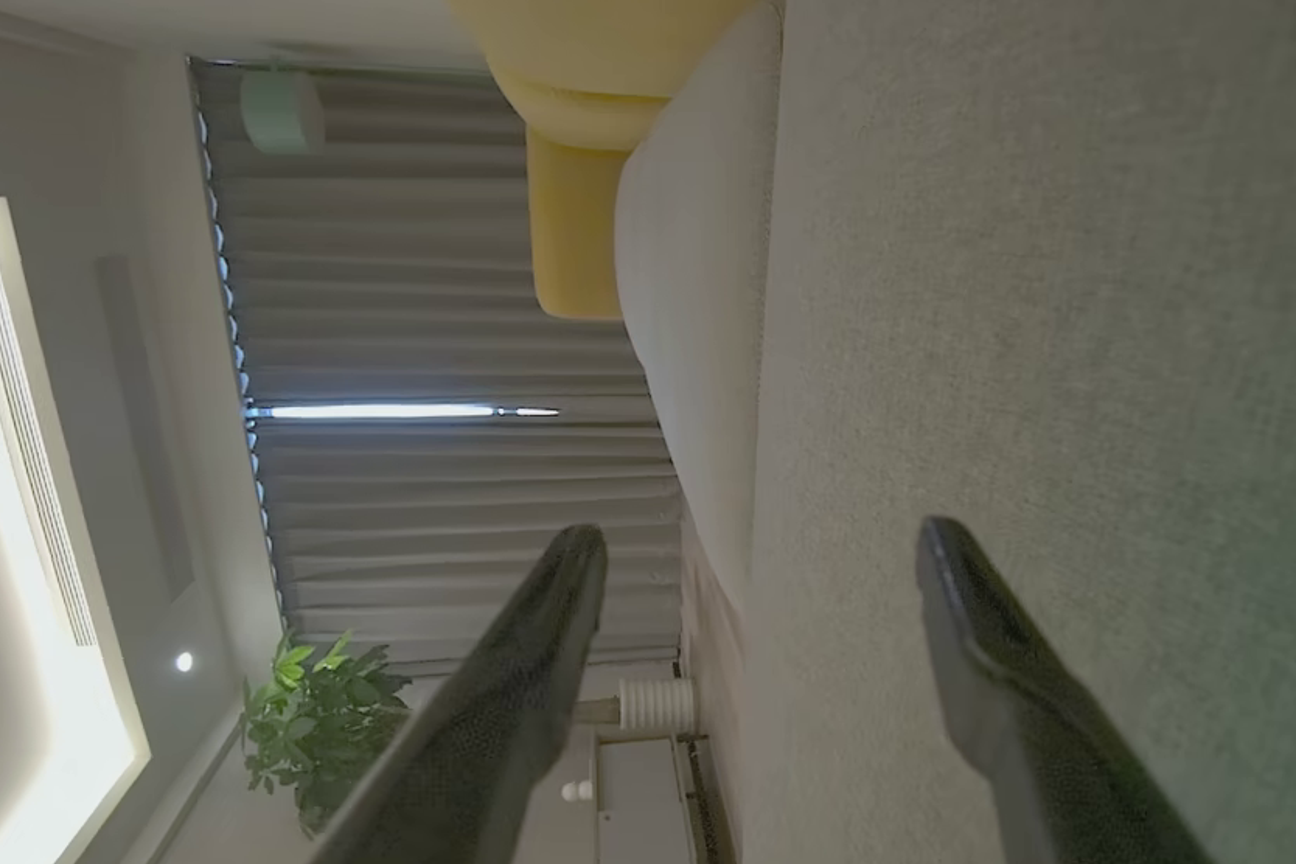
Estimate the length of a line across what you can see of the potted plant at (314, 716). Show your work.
Real size ≈ 65.4 cm
Opposite edges: (262, 785), (363, 653)
Size in pixels = √((363 − 262)² + (785 − 653)²) = 166 px
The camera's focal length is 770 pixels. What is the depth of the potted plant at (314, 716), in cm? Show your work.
Depth = focal length × real size / size in pixels = 770 × 65.4 / 166 = 303.4 cm
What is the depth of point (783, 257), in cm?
35.6
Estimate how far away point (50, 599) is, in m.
2.659
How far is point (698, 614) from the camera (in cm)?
341.3
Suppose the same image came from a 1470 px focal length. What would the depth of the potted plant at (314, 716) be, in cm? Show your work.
Depth = focal length × real size / size in pixels = 1470 × 65.4 / 166 = 579.1 cm
